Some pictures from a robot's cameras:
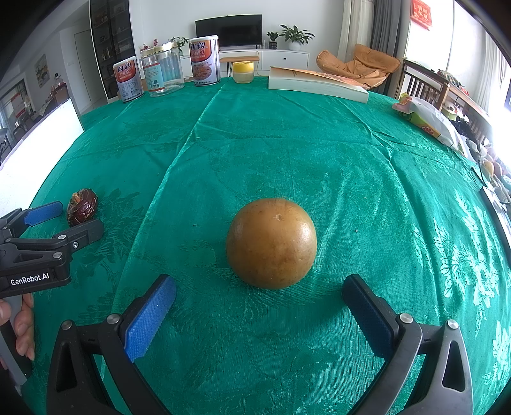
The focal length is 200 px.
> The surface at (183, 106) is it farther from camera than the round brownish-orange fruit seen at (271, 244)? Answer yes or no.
yes
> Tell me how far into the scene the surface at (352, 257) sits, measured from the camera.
around 12.0cm
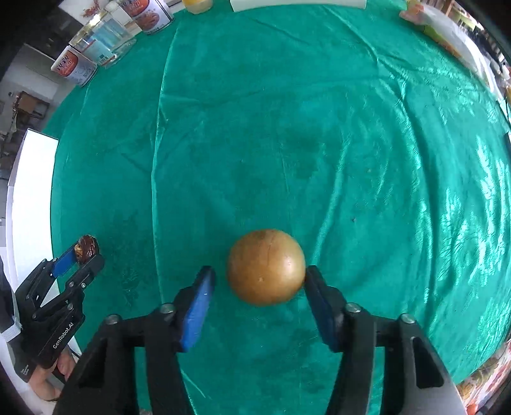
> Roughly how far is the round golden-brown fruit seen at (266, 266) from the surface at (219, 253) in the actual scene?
around 5.8cm
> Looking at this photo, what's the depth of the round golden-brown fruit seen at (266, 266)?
around 9.9cm
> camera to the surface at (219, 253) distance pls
around 14.6cm
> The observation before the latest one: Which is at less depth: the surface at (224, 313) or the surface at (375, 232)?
the surface at (224, 313)
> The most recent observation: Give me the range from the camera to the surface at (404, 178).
around 12.2cm
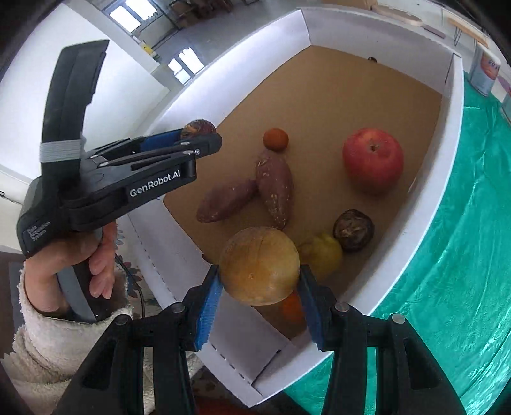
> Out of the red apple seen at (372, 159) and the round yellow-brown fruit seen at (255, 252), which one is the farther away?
the red apple
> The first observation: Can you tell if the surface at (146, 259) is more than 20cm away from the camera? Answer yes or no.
no
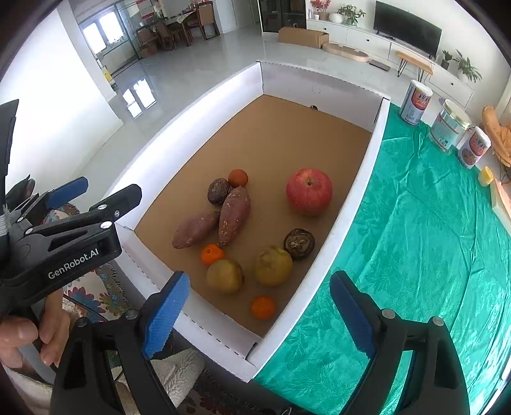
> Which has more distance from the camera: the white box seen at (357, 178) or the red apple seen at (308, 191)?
the red apple
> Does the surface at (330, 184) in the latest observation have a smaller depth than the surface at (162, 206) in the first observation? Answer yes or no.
no
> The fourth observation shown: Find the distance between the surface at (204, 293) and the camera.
around 25.8cm
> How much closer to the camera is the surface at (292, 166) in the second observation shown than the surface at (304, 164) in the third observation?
8.7cm
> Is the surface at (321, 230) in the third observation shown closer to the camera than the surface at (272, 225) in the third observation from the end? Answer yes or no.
no
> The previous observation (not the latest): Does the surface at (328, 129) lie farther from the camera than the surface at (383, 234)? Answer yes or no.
yes
